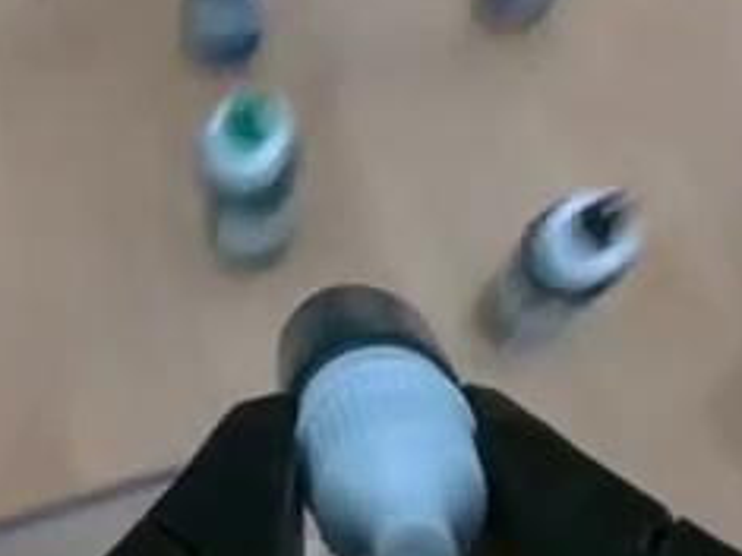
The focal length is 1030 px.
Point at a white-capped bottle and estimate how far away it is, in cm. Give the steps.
Location: (573, 260)
Edge pixels: (527, 228), (588, 305)
Size in pixels = √((588 - 527)² + (305 - 228)²) = 98 px
True size ≈ 3.3 cm
Depth = focal length × true size / size in pixels = 1030 × 3.3 / 98 = 34.7 cm
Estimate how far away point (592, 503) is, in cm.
7.7
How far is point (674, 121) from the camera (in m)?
0.444
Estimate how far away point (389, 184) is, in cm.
43.3
